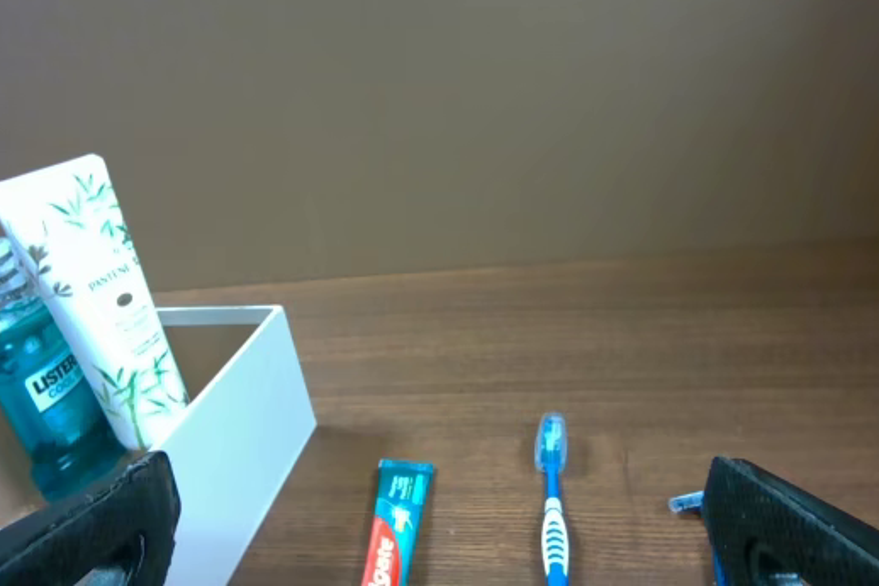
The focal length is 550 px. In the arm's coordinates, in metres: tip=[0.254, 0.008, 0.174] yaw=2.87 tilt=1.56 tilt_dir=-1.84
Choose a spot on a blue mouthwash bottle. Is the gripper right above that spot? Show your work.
Blue mouthwash bottle: pixel (12, 347)
Where the gripper would land: below the picture
Offset right in the picture ≈ -0.266 m
Offset up in the picture ≈ 0.195 m
Picture right, in the arm's axes = (cos(yaw), sin(yaw)) = (cos(2.87), sin(2.87)) = (-0.963, 0.268)
Picture up, in the arm's axes = (-sin(yaw), cos(yaw)) = (-0.268, -0.963)
Move = offset right × picture right + offset up × picture up = -0.266 × (-0.963, 0.268) + 0.195 × (-0.268, -0.963) = (0.204, -0.259) m
New position = tip + move = (0.254, 0.008) + (0.204, -0.259) = (0.458, -0.251) m
Length of the move = √(0.204² + (-0.259)²) = 0.330 m
Lined up (within 0.02 m)? 0.330 ≥ 0.02, so no
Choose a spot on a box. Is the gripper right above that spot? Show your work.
Box: pixel (240, 439)
Where the gripper would land: below the picture
Offset right in the picture ≈ -0.136 m
Offset up in the picture ≈ 0.169 m
Picture right, in the arm's axes = (cos(yaw), sin(yaw)) = (cos(2.87), sin(2.87)) = (-0.963, 0.268)
Picture up, in the arm's axes = (-sin(yaw), cos(yaw)) = (-0.268, -0.963)
Move = offset right × picture right + offset up × picture up = -0.136 × (-0.963, 0.268) + 0.169 × (-0.268, -0.963) = (0.086, -0.199) m
New position = tip + move = (0.254, 0.008) + (0.086, -0.199) = (0.340, -0.191) m
Length of the move = √(0.086² + (-0.199)²) = 0.217 m
Lined up (within 0.02 m)? 0.217 ≥ 0.02, so no
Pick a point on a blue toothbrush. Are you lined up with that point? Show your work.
Blue toothbrush: pixel (552, 447)
Where the gripper would land: below the picture
Offset right in the picture ≈ 0.039 m
Offset up in the picture ≈ 0.186 m
Picture right, in the arm's axes = (cos(yaw), sin(yaw)) = (cos(2.87), sin(2.87)) = (-0.963, 0.268)
Picture up, in the arm's axes = (-sin(yaw), cos(yaw)) = (-0.268, -0.963)
Move = offset right × picture right + offset up × picture up = 0.039 × (-0.963, 0.268) + 0.186 × (-0.268, -0.963) = (-0.087, -0.169) m
New position = tip + move = (0.254, 0.008) + (-0.087, -0.169) = (0.167, -0.161) m
Length of the move = √((-0.087)² + (-0.169)²) = 0.190 m
Lined up (within 0.02 m)? 0.190 ≥ 0.02, so no
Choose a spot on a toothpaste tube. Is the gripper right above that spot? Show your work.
Toothpaste tube: pixel (404, 476)
Where the gripper would land: below the picture
Offset right in the picture ≈ -0.052 m
Offset up in the picture ≈ 0.182 m
Picture right, in the arm's axes = (cos(yaw), sin(yaw)) = (cos(2.87), sin(2.87)) = (-0.963, 0.268)
Picture up, in the arm's axes = (-sin(yaw), cos(yaw)) = (-0.268, -0.963)
Move = offset right × picture right + offset up × picture up = -0.052 × (-0.963, 0.268) + 0.182 × (-0.268, -0.963) = (0.001, -0.189) m
New position = tip + move = (0.254, 0.008) + (0.001, -0.189) = (0.255, -0.181) m
Length of the move = √(0.001² + (-0.189)²) = 0.189 m
Lined up (within 0.02 m)? 0.189 ≥ 0.02, so no
